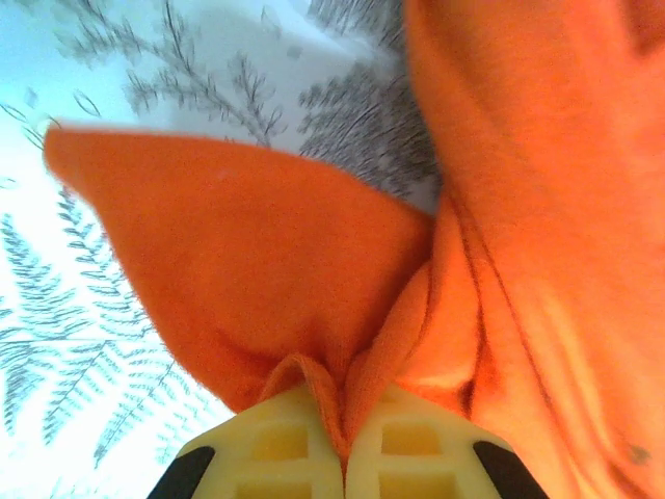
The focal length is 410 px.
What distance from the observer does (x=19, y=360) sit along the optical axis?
0.14 m

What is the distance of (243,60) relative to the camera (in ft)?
0.43

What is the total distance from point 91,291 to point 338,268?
8.5 centimetres

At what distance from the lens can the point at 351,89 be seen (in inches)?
5.44

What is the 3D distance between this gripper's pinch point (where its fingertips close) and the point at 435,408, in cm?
2.5

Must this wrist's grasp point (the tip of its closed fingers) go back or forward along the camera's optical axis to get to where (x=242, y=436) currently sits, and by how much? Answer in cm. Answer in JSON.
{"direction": "back", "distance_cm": 2.4}

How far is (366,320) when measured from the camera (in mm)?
115

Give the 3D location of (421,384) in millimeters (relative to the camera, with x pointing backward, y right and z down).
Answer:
(-116, 24, 38)

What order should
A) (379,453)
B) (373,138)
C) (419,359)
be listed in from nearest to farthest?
(379,453)
(419,359)
(373,138)

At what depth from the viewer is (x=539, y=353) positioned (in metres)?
0.12

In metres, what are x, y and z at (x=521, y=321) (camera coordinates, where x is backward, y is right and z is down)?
(-0.122, 0.056, 0.022)

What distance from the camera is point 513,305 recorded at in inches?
4.79

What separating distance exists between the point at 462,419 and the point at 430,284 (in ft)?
0.17

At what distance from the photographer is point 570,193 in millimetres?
114

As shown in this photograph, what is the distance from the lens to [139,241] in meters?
0.13

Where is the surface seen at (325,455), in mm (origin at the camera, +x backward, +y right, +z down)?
(-62, -2, 32)

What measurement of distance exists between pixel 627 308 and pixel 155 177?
0.15m

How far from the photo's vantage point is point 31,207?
127 mm

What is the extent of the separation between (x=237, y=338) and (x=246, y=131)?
2.66 inches

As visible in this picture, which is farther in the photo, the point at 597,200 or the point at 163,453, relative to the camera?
the point at 163,453

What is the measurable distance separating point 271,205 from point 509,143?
72 millimetres

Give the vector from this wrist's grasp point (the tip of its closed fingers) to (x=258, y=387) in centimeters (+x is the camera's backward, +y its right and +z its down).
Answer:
(-2.4, -2.5, 0.6)

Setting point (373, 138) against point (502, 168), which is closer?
point (502, 168)

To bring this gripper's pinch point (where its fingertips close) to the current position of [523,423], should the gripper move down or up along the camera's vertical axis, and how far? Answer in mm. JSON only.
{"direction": "down", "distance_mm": 23}

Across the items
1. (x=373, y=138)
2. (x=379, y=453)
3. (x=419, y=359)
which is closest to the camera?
(x=379, y=453)

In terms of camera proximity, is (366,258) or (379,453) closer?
(379,453)
